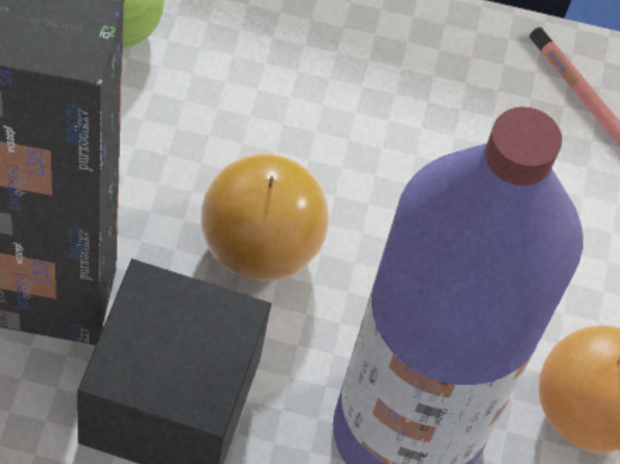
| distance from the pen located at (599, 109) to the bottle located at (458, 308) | 38 centimetres |
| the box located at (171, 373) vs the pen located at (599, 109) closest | the box |
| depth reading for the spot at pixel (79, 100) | 78 centimetres |
